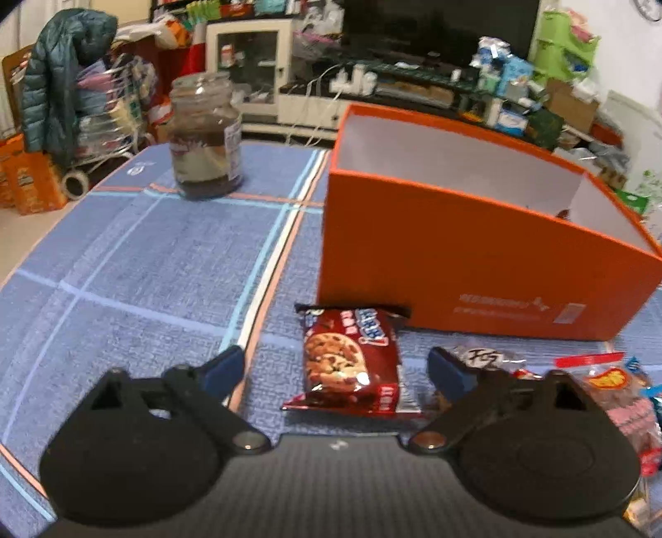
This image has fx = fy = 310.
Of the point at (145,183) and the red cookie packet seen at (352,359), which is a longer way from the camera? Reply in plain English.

The point at (145,183), by depth.

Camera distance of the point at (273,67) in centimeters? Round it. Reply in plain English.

I'd estimate 125 cm.

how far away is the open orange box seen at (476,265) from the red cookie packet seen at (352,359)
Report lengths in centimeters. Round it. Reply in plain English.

About 8 cm.

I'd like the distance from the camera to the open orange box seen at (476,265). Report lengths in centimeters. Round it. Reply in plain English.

Maybe 16 cm.

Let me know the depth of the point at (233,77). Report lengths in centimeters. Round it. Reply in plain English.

132 cm, roughly.

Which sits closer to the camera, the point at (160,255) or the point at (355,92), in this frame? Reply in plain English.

The closer one is the point at (160,255).

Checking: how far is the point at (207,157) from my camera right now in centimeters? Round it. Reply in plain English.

26 cm from the camera.

